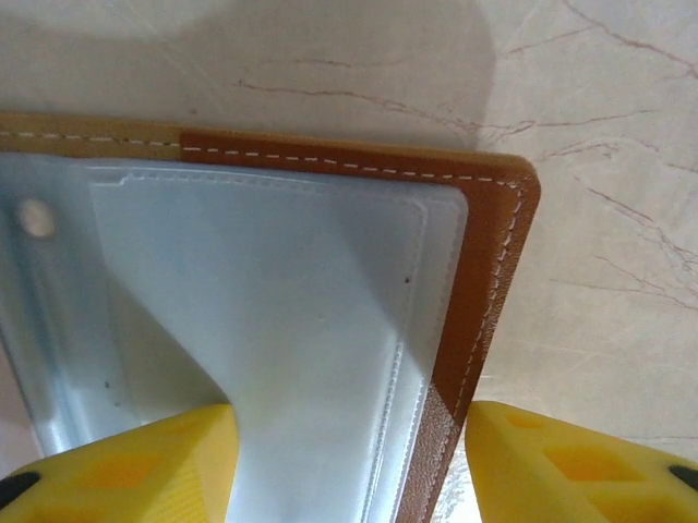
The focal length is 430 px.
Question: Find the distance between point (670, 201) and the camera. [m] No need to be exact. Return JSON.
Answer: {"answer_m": 0.08}

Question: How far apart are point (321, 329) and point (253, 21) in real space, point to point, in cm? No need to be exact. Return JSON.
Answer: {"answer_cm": 5}

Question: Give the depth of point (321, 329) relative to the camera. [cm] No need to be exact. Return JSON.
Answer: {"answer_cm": 8}

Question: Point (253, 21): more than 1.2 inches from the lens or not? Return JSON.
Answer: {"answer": true}

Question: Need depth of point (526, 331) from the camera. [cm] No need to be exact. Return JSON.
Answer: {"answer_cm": 10}

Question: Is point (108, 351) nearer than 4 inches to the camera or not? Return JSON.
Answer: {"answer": true}

